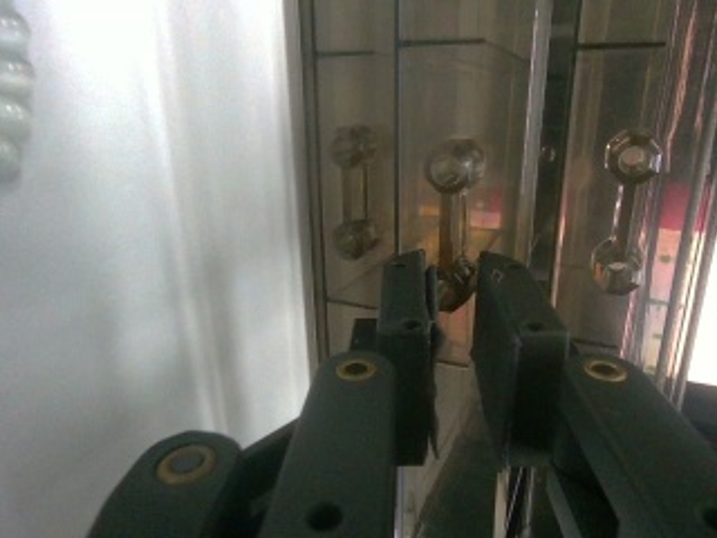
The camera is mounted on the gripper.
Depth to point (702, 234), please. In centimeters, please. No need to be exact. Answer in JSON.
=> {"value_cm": 10}
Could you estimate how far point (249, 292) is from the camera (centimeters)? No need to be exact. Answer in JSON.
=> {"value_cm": 13}
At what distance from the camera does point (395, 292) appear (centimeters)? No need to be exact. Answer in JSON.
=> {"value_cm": 9}
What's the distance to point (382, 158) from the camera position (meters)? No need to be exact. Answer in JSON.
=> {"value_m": 0.13}
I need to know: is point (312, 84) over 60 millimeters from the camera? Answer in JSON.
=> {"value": true}
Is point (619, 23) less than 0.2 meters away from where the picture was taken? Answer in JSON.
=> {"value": true}
